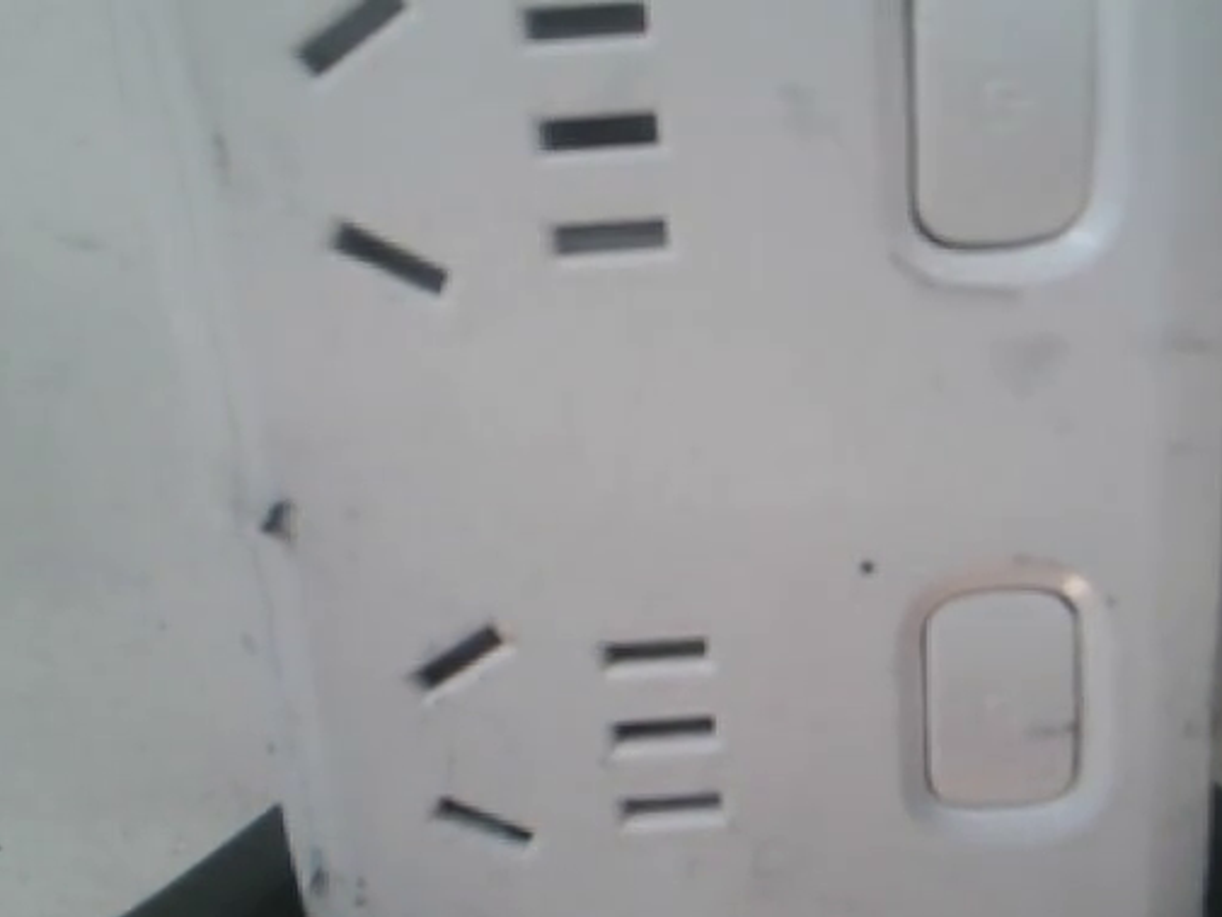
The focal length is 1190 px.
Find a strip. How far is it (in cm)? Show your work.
Position in the image: (751, 485)
Opposite edges: (262, 580), (1220, 580)
Size in the image = 1220 - 262 = 958 px
Real size ≈ 5.6 cm
Distance = focal length · real size / size in the image = 1190 · 5.6 / 958 = 7.0 cm
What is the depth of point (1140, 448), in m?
0.07
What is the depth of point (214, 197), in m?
0.06
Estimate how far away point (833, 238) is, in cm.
6.4
